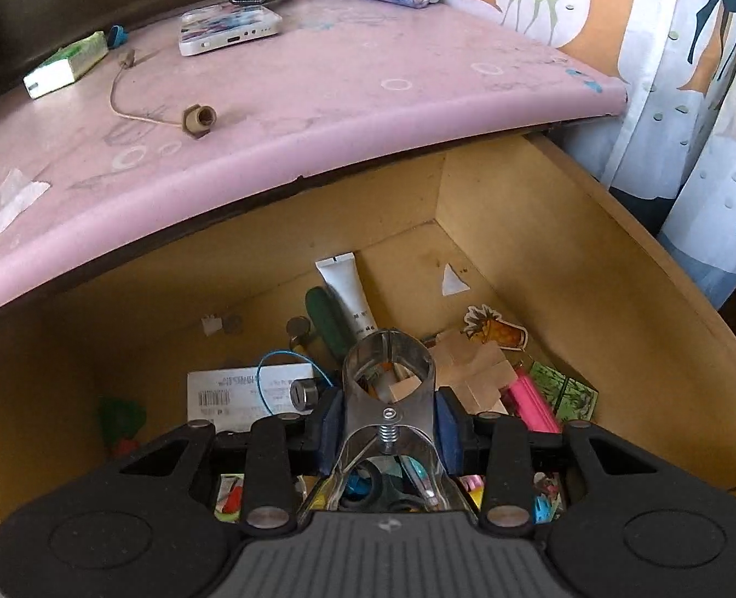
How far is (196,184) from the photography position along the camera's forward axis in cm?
13.2

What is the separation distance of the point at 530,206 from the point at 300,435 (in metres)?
0.227

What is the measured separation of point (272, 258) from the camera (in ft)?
1.049

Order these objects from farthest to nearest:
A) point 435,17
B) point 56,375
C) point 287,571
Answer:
point 435,17 > point 56,375 > point 287,571

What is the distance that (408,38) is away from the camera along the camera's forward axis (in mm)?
226

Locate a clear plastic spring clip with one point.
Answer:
(388,388)

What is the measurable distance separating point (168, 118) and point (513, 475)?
192 mm

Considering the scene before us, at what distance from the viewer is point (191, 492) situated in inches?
2.61

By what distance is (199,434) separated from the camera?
0.284 feet

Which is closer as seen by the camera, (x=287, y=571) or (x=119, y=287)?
(x=287, y=571)

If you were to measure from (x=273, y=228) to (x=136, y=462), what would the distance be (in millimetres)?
242

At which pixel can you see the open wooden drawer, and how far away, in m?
[611, 317], 0.224 m

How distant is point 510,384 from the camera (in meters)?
0.243

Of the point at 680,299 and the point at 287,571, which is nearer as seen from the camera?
the point at 287,571

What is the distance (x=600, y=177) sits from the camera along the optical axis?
29.3 cm

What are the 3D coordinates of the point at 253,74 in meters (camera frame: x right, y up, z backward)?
(-0.062, 0.118, -0.188)

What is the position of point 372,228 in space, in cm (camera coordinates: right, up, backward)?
(0.4, 6.1, -35.2)

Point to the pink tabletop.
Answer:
[294,115]

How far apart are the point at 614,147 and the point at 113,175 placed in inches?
13.03

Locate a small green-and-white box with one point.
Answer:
(67, 64)

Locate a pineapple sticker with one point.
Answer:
[494, 331]

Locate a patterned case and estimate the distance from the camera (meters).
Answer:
(228, 29), 0.224 meters

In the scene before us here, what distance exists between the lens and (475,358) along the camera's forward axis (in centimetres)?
24.1
